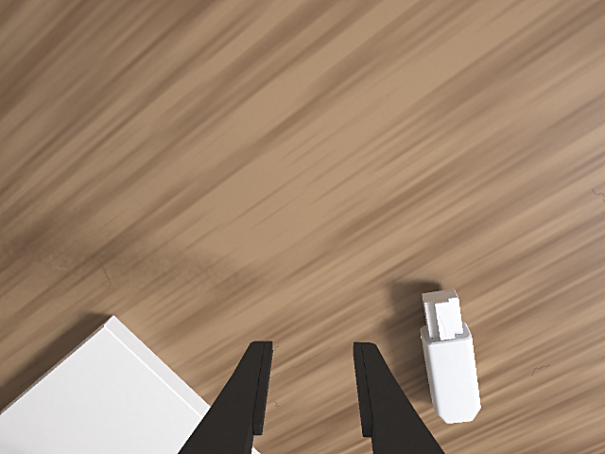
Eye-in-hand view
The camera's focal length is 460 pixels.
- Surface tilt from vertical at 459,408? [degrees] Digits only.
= 90
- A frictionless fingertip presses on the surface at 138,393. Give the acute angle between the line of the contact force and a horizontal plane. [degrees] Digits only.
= 90
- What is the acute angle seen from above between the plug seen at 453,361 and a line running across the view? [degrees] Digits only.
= 77
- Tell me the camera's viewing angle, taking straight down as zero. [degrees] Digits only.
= 20
